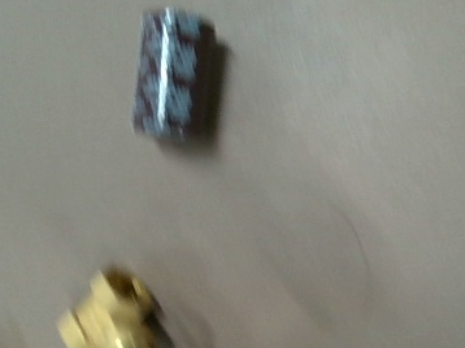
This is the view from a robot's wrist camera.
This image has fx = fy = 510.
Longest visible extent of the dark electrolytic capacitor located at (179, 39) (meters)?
0.050 m.
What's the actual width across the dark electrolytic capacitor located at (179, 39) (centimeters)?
2.8 cm.
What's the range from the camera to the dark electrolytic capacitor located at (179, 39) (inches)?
7.6 in.
